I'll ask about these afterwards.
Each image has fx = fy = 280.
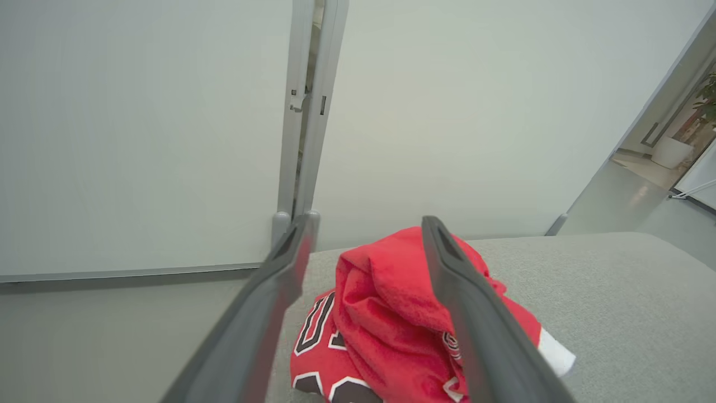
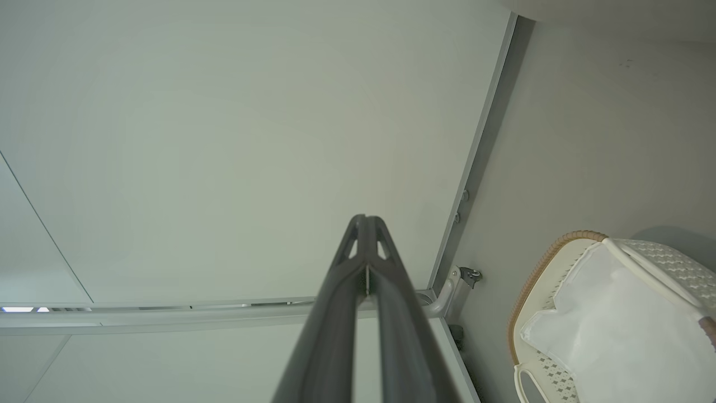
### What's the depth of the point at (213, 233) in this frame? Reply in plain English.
I'd estimate 32.5 inches.

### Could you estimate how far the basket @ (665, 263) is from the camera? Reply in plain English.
The basket @ (665, 263) sits about 11.1 inches away.

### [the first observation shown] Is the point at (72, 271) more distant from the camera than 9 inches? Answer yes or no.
yes

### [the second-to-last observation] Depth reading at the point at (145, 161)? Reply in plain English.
Depth: 19.7 inches.

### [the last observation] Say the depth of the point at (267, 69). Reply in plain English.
24.1 inches from the camera.

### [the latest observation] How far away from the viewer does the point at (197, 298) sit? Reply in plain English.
The camera is 38.7 inches from the point at (197, 298).

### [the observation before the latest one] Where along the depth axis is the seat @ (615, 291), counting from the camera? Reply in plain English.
17.1 inches or so.

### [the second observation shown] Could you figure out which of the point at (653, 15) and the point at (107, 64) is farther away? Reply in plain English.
I'd go with the point at (107, 64).

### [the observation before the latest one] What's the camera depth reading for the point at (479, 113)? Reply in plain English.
Approximately 24.5 inches.

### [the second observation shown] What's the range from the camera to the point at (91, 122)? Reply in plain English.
The camera is 23.7 inches from the point at (91, 122).

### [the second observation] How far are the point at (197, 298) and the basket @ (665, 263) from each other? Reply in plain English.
That's roughly 46.5 inches.

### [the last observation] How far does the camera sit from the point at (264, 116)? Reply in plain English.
Depth: 26.2 inches.

